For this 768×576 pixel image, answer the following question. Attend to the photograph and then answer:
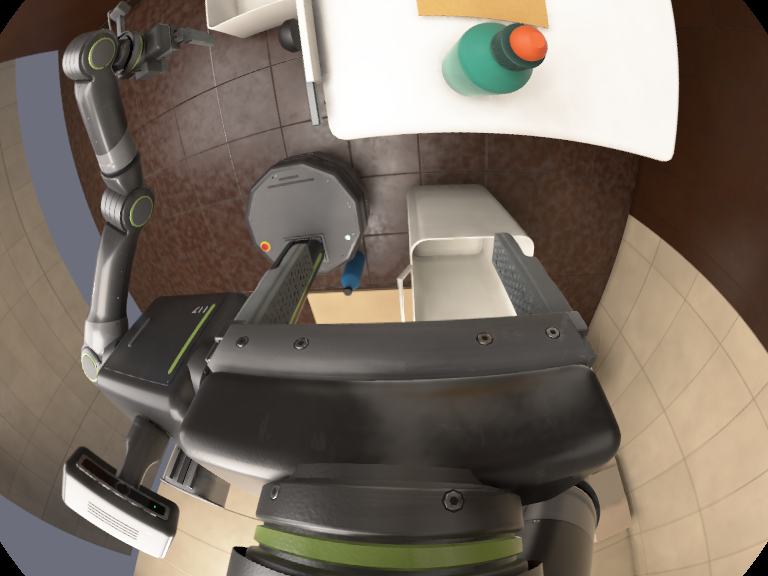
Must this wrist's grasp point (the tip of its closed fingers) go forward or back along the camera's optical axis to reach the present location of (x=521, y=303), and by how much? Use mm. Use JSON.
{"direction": "back", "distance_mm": 48}

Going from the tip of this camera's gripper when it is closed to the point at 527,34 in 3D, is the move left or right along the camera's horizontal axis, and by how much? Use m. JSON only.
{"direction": "right", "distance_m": 0.084}

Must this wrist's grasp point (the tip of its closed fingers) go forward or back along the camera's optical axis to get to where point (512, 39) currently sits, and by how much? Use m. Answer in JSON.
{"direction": "back", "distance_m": 0.043}

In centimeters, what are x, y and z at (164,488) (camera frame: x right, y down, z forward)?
(-162.9, 148.8, 120.5)

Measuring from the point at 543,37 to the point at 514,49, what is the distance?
2.4cm

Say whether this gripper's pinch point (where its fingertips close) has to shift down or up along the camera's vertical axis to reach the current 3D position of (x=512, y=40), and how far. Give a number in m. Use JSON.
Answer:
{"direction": "up", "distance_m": 0.145}

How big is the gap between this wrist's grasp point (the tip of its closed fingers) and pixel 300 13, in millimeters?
331

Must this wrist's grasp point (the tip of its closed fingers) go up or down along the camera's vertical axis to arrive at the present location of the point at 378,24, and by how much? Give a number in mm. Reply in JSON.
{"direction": "up", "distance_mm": 313}

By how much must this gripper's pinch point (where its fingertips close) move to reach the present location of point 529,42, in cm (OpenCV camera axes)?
(8.5, -13.8, -5.0)

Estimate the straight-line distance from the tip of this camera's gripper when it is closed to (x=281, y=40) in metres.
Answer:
0.330

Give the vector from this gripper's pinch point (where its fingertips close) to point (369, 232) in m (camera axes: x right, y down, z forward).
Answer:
(-0.081, -0.252, 1.187)

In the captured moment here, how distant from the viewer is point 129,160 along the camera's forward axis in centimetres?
27.0

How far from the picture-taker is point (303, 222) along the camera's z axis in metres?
1.051

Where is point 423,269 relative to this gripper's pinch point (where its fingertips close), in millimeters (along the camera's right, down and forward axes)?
(178, -66, 1148)

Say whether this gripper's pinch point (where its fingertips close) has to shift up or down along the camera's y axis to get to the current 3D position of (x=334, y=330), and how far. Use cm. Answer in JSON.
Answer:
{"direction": "down", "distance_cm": 3.4}

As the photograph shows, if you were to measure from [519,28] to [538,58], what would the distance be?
2.5 cm

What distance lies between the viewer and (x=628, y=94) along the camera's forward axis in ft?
0.772

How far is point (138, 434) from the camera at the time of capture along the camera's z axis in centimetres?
26.6

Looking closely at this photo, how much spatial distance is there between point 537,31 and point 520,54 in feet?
0.075

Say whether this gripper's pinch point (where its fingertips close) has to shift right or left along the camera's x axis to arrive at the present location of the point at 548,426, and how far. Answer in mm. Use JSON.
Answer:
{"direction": "right", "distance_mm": 24}
